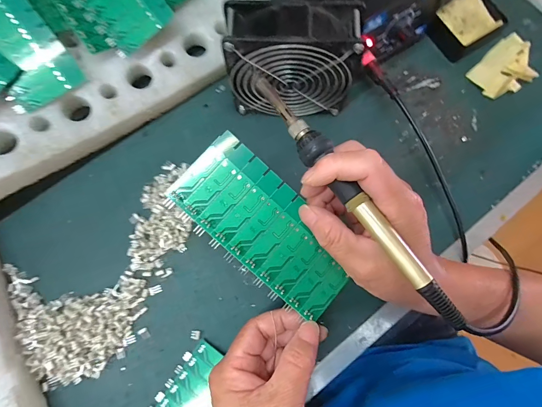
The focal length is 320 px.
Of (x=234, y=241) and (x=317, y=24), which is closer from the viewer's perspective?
(x=234, y=241)

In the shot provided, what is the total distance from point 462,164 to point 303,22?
23.6 cm

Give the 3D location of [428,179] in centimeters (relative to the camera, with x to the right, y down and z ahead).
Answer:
(17.3, -2.6, 34.5)

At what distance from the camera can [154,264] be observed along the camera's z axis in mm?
326

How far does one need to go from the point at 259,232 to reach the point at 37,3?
30.0 centimetres

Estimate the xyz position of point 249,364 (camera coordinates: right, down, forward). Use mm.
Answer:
(-15, 109, 216)

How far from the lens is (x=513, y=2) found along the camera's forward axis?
38.9 cm

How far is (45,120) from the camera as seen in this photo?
30.4cm

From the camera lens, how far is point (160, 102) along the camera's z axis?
13.19 inches

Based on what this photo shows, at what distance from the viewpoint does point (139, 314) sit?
1.043 ft

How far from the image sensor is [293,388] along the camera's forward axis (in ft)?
0.642

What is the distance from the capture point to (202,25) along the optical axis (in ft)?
1.112

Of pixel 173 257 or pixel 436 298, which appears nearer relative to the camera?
pixel 436 298

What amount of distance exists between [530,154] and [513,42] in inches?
5.24

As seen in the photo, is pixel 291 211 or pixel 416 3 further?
pixel 416 3

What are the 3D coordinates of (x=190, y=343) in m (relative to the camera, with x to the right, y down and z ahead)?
(-0.078, 0.136, 0.312)

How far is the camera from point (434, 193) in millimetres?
341

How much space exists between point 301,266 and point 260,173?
7.3 cm

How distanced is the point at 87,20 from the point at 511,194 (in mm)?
466

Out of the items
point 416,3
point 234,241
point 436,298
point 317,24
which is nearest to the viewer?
point 436,298

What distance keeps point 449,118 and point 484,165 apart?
6.5 centimetres

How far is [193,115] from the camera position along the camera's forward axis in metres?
0.363

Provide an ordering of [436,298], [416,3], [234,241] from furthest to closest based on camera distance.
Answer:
[416,3], [234,241], [436,298]
